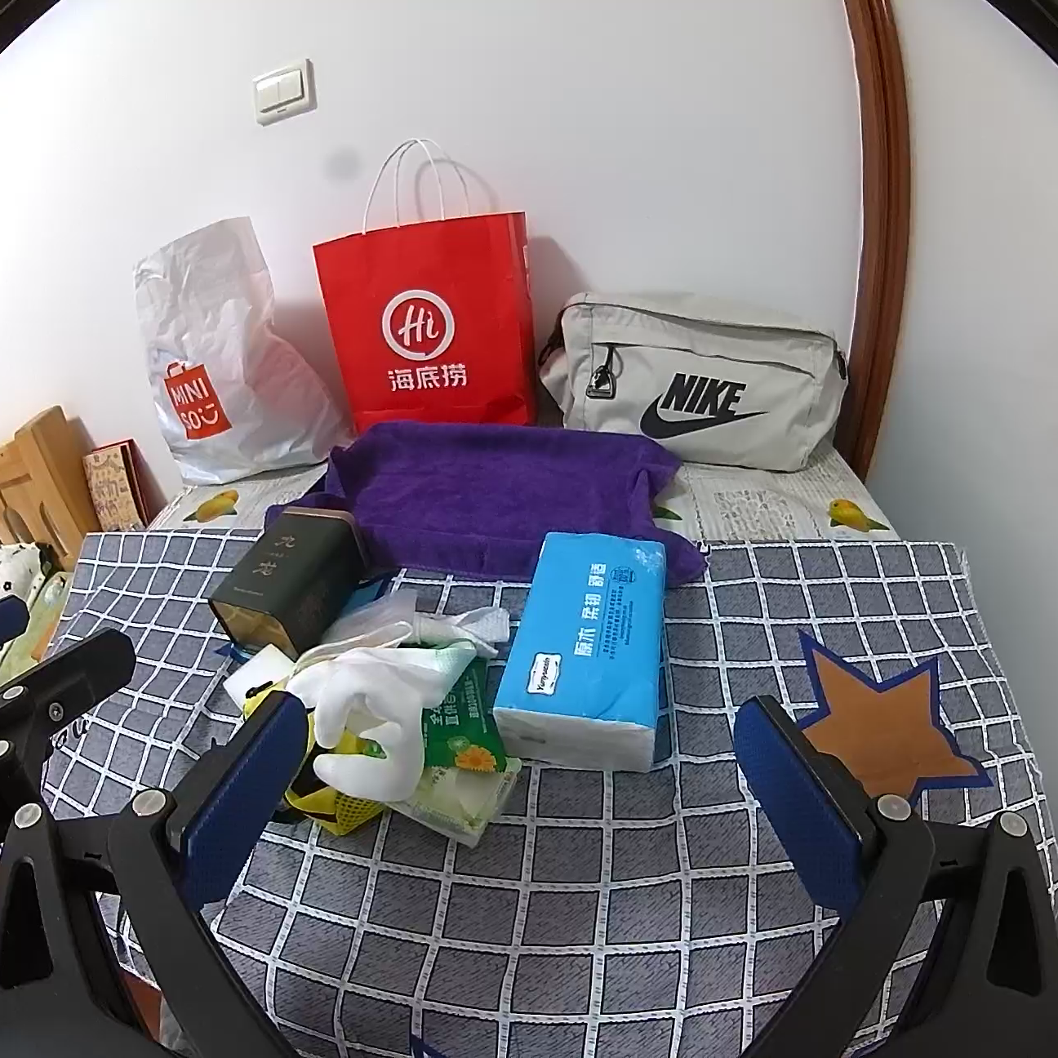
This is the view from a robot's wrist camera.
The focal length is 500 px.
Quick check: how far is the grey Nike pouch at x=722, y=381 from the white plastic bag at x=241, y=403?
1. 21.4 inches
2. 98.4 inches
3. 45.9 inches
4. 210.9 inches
1.
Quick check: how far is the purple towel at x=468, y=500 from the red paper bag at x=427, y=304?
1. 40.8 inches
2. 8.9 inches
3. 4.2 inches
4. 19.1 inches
2.
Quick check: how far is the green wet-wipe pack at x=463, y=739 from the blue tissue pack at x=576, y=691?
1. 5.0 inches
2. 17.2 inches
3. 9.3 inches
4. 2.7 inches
4.
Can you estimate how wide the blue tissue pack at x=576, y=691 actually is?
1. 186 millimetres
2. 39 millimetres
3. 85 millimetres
3.
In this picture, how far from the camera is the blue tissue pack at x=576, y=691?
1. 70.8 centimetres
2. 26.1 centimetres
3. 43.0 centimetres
2.
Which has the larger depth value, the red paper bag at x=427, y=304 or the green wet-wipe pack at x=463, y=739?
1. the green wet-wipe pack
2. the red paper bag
2.
